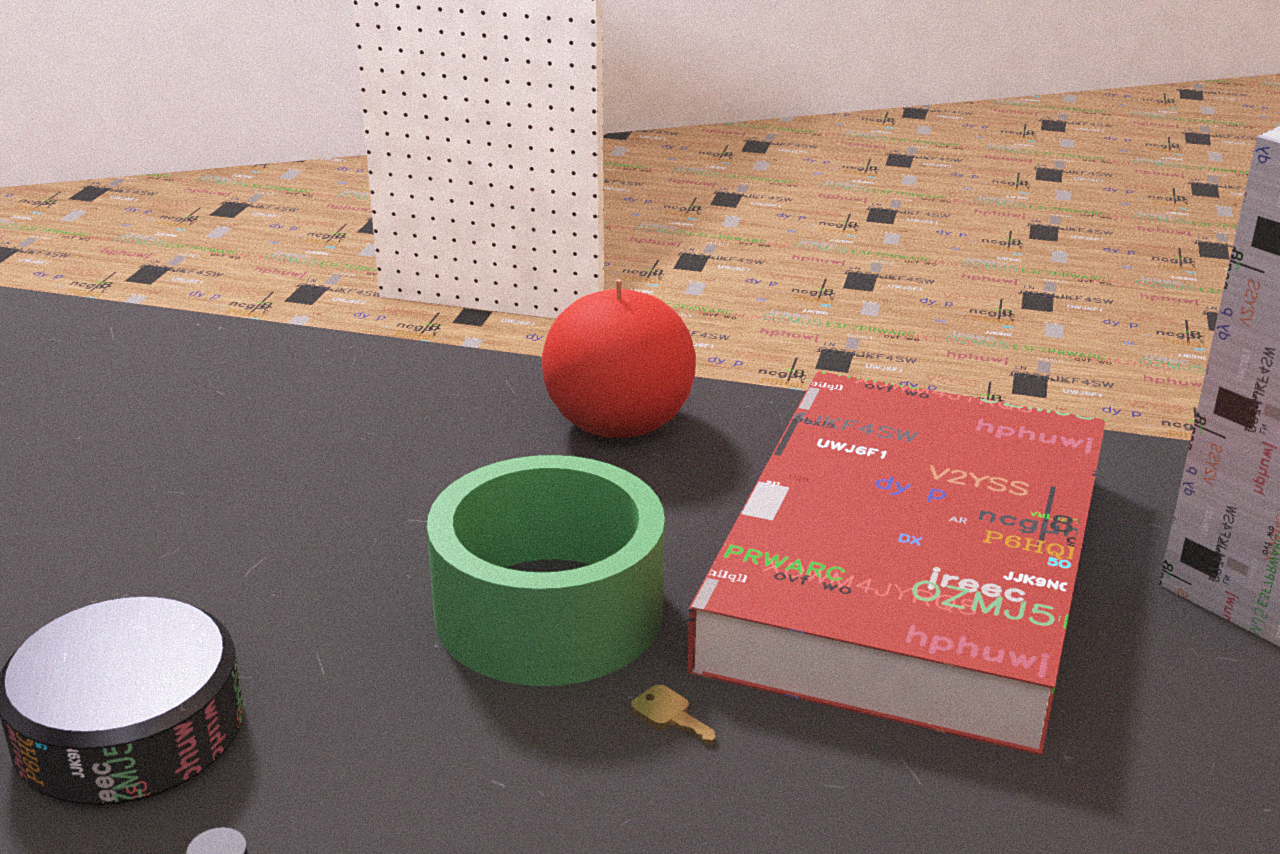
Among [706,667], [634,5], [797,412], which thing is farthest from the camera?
[634,5]

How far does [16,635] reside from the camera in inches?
25.07

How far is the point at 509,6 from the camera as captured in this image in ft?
8.533

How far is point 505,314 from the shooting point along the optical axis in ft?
9.528

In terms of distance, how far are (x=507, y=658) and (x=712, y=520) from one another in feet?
0.473

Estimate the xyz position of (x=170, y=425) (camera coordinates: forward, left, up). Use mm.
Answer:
(783, 239, 1)

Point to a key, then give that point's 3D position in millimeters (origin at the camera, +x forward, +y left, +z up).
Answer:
(669, 712), at (593, -11, -110)

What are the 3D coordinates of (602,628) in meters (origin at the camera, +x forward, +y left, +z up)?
(0.604, 0.015, -0.079)

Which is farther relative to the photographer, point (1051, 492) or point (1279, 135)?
point (1051, 492)

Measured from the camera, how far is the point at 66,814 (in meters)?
0.550

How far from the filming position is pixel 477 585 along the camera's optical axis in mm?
594

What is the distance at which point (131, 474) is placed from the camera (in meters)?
0.743

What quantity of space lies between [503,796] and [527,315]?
236.9 cm

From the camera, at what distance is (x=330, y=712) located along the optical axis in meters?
0.597

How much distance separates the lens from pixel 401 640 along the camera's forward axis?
2.084 feet

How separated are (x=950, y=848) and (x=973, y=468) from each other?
203mm

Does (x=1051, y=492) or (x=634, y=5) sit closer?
(x=1051, y=492)

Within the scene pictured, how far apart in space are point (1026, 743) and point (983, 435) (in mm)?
177
